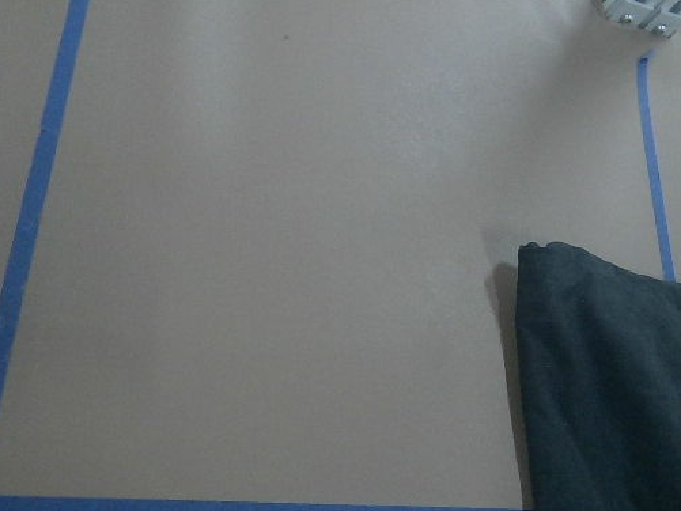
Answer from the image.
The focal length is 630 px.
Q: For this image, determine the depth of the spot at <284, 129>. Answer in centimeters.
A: 38.7
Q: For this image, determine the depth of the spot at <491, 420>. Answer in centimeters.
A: 35.4
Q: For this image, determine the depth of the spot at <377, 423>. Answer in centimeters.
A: 33.6
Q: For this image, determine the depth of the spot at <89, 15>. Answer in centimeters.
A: 38.0
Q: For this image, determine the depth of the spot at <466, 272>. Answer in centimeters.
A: 38.6
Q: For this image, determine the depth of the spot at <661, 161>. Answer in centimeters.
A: 46.6
